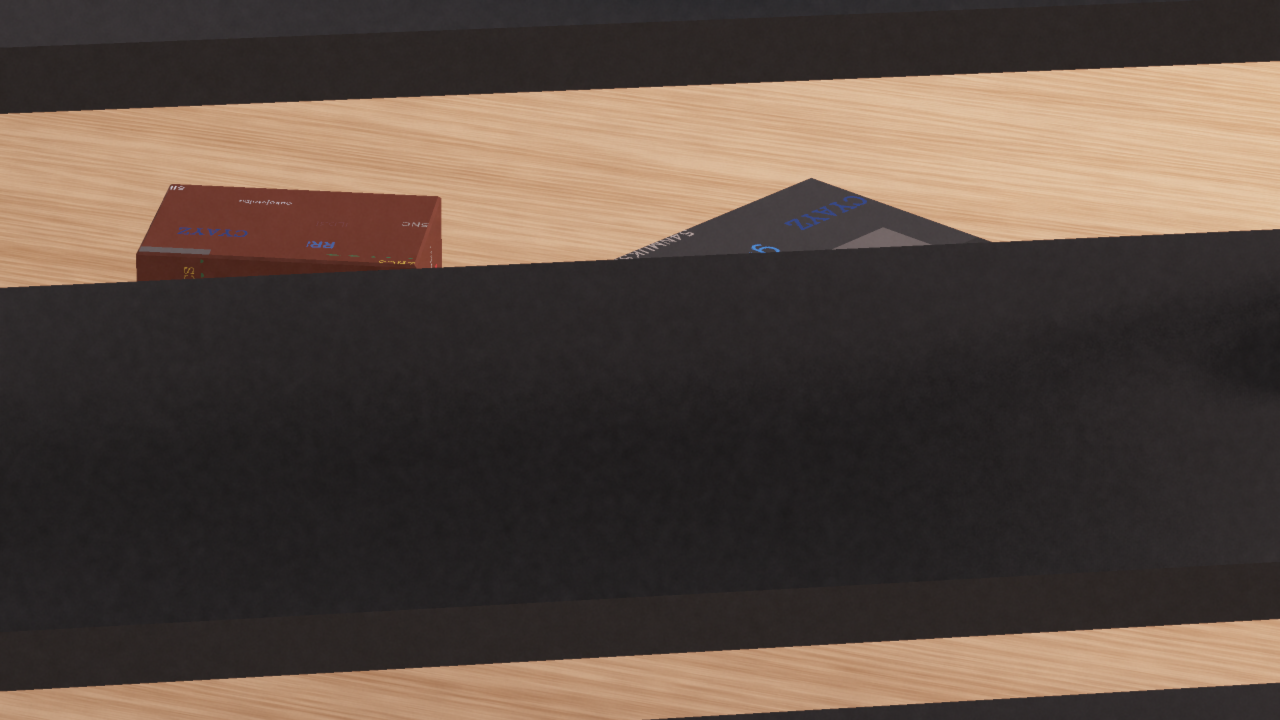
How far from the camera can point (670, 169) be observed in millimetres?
1619

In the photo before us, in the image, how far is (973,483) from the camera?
1.069m

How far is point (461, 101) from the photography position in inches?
65.90

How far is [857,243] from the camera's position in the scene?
4.924 ft

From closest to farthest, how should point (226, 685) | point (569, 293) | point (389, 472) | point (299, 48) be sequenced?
point (299, 48) < point (389, 472) < point (569, 293) < point (226, 685)

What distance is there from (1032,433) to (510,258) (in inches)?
18.75

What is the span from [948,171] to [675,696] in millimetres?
386

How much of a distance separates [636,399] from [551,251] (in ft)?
1.472

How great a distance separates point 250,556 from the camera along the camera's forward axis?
1.033 m

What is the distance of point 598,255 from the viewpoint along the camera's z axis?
5.088 feet

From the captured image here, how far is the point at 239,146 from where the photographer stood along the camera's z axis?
5.360 feet

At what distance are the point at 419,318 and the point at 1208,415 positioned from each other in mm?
192

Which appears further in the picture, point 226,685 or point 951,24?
point 226,685

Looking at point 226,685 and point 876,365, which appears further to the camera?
point 226,685

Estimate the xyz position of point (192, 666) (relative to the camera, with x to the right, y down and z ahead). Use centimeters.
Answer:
(-9.5, 6.5, 100.9)

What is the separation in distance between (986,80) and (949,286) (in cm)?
53.7

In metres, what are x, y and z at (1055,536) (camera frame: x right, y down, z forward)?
(0.091, 0.039, 1.045)

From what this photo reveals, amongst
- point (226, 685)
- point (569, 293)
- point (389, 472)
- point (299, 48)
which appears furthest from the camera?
point (226, 685)

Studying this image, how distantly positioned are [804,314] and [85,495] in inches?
7.60

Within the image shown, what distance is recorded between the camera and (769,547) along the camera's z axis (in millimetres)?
1039

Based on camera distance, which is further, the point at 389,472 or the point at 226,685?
the point at 226,685

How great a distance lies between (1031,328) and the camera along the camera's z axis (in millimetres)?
1147

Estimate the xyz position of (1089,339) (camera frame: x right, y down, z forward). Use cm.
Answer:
(10.8, -0.5, 114.1)
